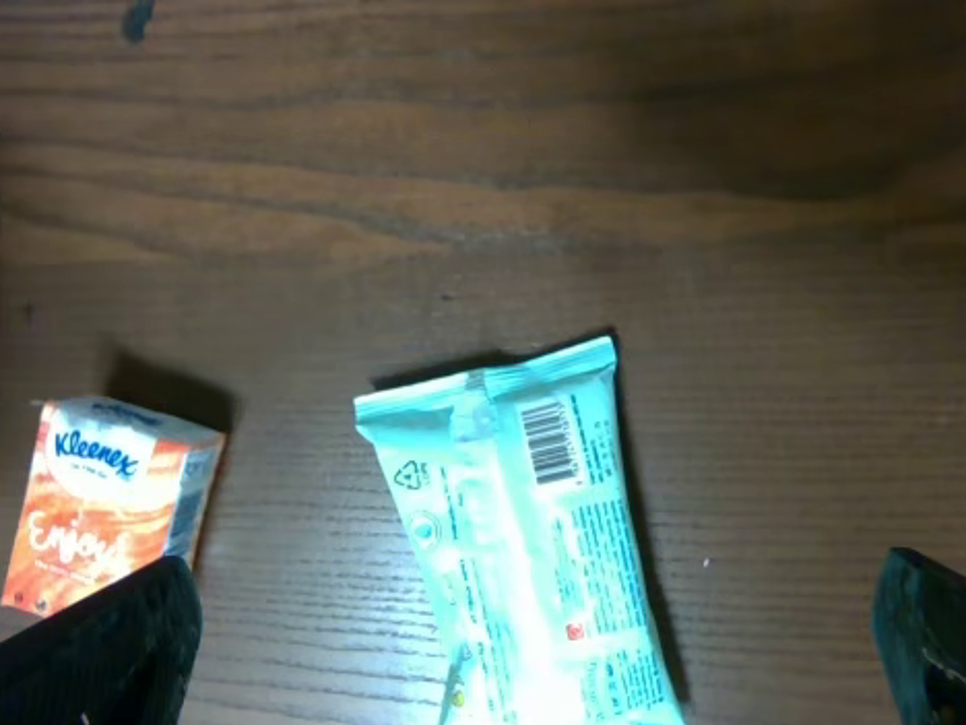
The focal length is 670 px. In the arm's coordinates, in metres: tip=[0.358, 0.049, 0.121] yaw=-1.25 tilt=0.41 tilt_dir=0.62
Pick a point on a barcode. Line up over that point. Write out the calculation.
Barcode: pixel (545, 424)
Going straight down, the gripper lands at: (570, 471)
Error right in the picture ≈ -0.008 m
Error up in the picture ≈ 0.014 m
Picture right, in the arm's axes = (cos(yaw), sin(yaw)) = (cos(-1.25), sin(-1.25)) = (0.315, -0.949)
Picture up, in the arm's axes = (-sin(yaw), cos(yaw)) = (0.949, 0.315)
Move = error right × picture right + error up × picture up = -0.008 × (0.315, -0.949) + 0.014 × (0.949, 0.315) = (0.011, 0.012) m
Target = tip + move = (0.358, 0.049) + (0.011, 0.012) = (0.369, 0.061) m
Distance to move = √(0.011² + 0.012²) = 0.016 m
Lined up to begin with (within 0.02 m)? 0.016 < 0.02, so yes
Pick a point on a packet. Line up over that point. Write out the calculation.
Packet: pixel (124, 461)
Going straight down, the gripper lands at: (570, 471)
Error right in the picture ≈ -0.141 m
Error up in the picture ≈ 0.000 m
Picture right, in the arm's axes = (cos(yaw), sin(yaw)) = (cos(-1.25), sin(-1.25)) = (0.315, -0.949)
Picture up, in the arm's axes = (-sin(yaw), cos(yaw)) = (0.949, 0.315)
Move = error right × picture right + error up × picture up = -0.141 × (0.315, -0.949) + 0.000 × (0.949, 0.315) = (-0.044, 0.134) m
Target = tip + move = (0.358, 0.049) + (-0.044, 0.134) = (0.314, 0.183) m
Distance to move = √((-0.044)² + 0.134²) = 0.141 m
Lined up to begin with (within 0.02 m)? 0.141 ≥ 0.02, so no
